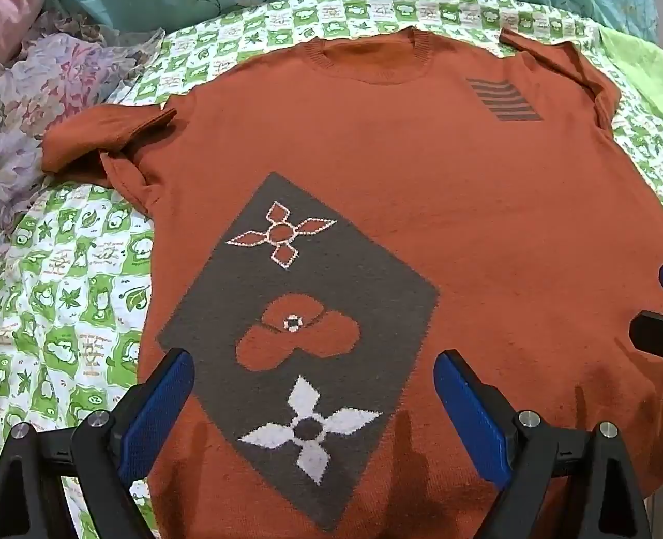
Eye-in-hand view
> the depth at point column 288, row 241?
22 cm.
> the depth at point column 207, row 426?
15 cm.
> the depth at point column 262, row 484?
14 cm.
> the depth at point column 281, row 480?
14 cm.
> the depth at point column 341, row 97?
31 cm.
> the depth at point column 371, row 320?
19 cm.
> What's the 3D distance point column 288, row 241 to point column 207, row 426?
13 cm.
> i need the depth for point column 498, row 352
17 cm.
